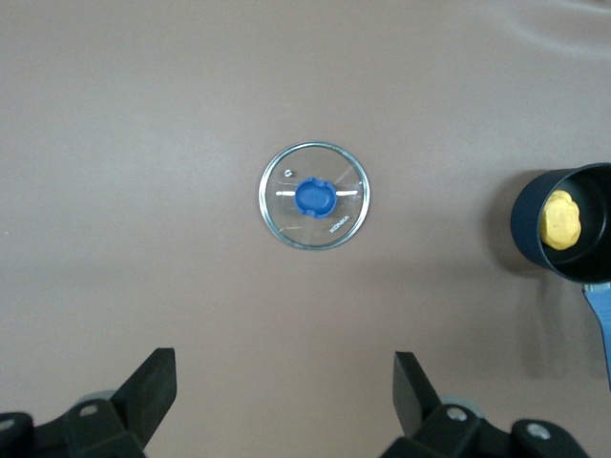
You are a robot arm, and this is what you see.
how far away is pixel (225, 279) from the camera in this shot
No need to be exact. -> 0.61 m
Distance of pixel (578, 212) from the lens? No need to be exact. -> 0.55 m
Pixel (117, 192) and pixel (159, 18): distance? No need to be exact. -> 0.27 m
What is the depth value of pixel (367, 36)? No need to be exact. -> 0.56 m
